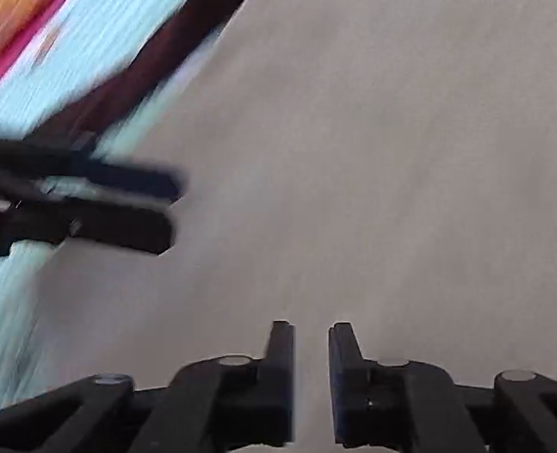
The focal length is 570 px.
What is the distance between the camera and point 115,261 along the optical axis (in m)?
0.317

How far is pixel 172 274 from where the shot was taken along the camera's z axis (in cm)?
27.5

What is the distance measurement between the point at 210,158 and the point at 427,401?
0.793 feet

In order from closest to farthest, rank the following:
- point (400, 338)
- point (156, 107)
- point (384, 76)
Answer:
point (400, 338) → point (384, 76) → point (156, 107)

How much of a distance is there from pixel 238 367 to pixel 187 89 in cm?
30.0

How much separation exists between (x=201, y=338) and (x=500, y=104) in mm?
152

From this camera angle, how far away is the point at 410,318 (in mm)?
179

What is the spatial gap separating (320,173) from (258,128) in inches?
2.55

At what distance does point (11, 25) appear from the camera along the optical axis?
35.37 inches

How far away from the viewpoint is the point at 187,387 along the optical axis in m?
0.088

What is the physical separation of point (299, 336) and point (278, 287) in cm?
2.8

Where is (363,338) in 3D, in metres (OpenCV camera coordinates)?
(0.028, 0.037, 0.186)

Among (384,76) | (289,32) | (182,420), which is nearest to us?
(182,420)

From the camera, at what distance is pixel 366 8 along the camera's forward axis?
295 mm

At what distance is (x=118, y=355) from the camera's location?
26.9 centimetres

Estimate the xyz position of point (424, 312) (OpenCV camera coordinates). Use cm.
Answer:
(4.6, 2.8, 17.7)

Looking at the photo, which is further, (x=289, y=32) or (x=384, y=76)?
(x=289, y=32)

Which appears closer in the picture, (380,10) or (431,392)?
(431,392)

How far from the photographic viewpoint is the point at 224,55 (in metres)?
0.364

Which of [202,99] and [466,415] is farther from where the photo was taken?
[202,99]

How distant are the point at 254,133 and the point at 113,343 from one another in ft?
0.424

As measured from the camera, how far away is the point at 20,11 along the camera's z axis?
0.896 m

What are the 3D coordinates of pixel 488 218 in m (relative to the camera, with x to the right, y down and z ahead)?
(0.069, -0.002, 0.180)
